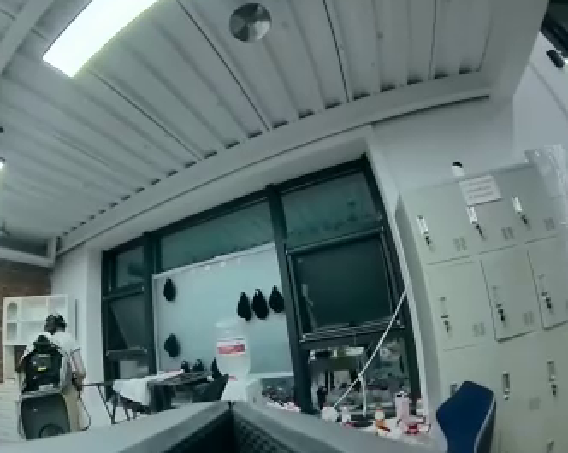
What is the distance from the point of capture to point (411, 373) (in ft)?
6.162

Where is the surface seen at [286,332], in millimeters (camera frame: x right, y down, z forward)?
(44, 956, 2236)

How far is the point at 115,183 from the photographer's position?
8.378 feet

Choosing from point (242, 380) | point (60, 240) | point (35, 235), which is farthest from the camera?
point (60, 240)

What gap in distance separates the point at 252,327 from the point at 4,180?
10.199 ft

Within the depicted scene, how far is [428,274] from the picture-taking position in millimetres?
1329

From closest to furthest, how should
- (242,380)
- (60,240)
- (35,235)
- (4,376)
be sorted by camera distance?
(242,380) < (4,376) < (35,235) < (60,240)

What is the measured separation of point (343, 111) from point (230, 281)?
1.916 m

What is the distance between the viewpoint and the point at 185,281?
2.751 meters

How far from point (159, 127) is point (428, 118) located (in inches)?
88.52

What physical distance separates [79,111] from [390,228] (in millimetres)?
2651

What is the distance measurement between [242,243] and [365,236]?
1.250 m

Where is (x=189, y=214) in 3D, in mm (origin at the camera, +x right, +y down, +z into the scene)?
(-1117, -167, 2969)

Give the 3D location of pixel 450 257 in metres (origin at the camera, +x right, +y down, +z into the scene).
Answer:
(0.901, 0.134, 1.318)

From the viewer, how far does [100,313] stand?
2955mm

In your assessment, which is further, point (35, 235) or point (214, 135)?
point (35, 235)

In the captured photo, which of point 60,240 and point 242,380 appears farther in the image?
point 60,240

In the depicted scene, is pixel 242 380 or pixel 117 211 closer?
pixel 242 380

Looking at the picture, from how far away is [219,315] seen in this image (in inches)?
97.64

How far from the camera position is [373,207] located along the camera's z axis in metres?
2.466

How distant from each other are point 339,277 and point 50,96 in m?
2.799

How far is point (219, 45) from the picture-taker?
157.6cm

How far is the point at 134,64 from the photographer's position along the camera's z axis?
149.6 centimetres
